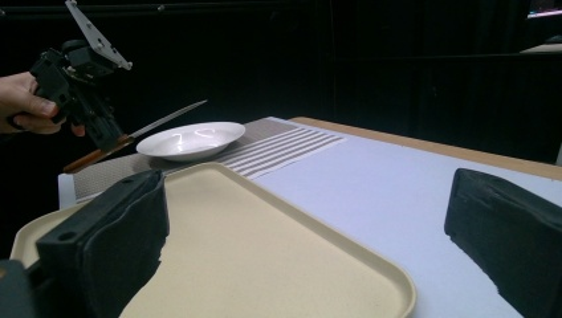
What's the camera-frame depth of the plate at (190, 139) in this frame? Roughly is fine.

approx. 63 centimeters

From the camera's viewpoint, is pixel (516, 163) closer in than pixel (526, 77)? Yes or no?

yes

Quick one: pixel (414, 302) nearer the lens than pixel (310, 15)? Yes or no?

yes

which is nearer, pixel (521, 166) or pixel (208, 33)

pixel (521, 166)

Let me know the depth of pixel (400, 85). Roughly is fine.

approx. 159 centimeters

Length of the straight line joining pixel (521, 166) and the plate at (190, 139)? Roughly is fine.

approx. 59 centimeters

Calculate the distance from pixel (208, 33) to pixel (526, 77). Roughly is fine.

approx. 160 centimeters

